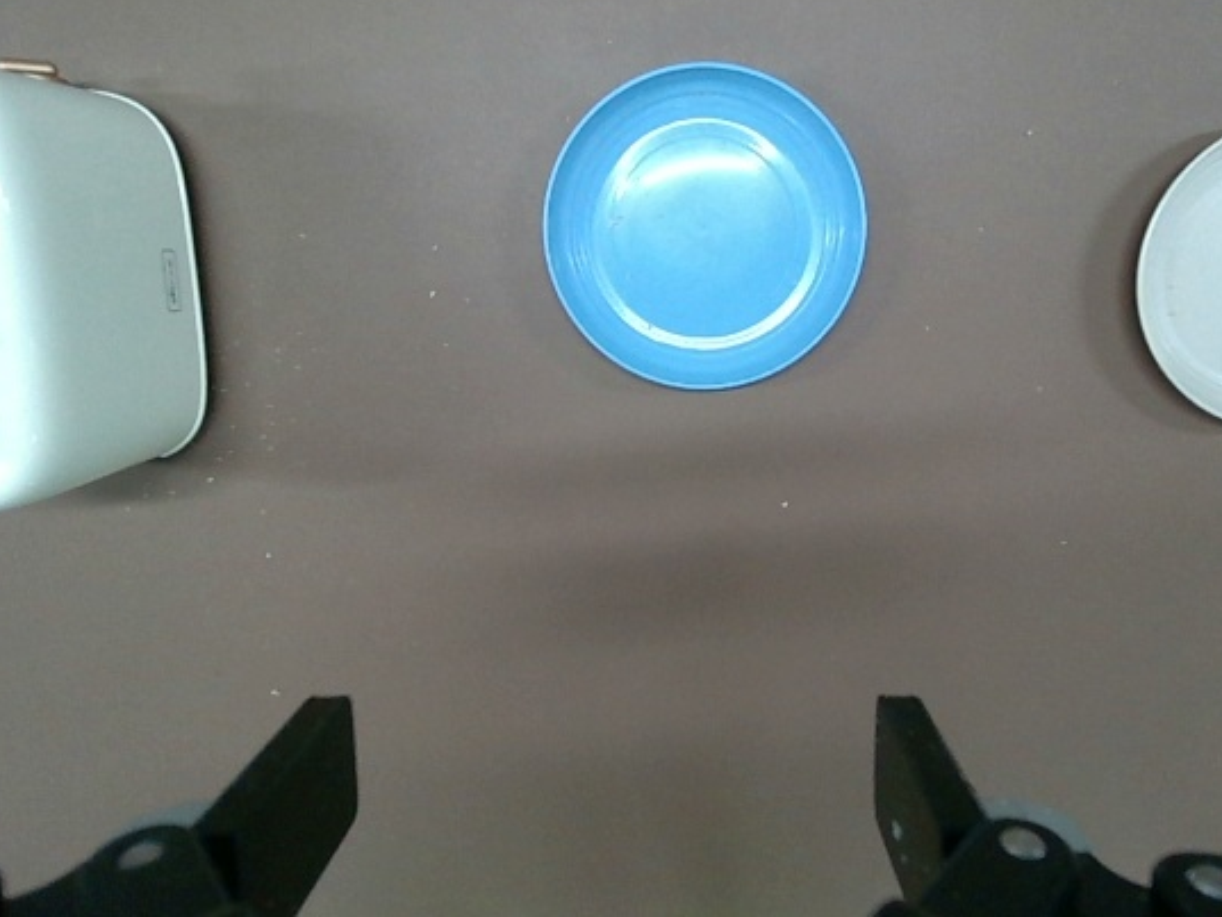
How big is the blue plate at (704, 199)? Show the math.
Actual span ~ 20.0 cm
Edge pixels: (705, 64), (705, 387)
Span in pixels = 387 - 64 = 323 px
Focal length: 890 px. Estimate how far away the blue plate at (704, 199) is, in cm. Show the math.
Distance = focal length * actual span / span in pixels = 890 * 20.0 / 323 = 55.1 cm
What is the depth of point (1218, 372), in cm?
57.1
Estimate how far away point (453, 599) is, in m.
0.607
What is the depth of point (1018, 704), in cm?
61.8
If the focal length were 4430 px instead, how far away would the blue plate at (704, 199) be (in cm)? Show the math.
Distance = focal length * actual span / span in pixels = 4430 * 20.0 / 323 = 274.3 cm
